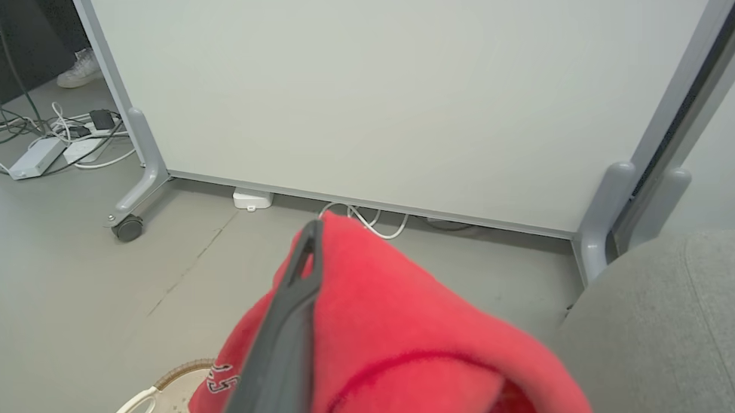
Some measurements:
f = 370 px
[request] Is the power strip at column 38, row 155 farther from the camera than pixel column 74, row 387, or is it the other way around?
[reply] The power strip at column 38, row 155.
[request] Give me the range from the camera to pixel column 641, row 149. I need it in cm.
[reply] 59 cm.
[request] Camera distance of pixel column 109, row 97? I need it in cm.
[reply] 141 cm.
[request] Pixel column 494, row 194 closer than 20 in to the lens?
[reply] No.
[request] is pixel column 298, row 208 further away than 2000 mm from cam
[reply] No.
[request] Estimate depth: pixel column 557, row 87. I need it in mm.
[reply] 562 mm.
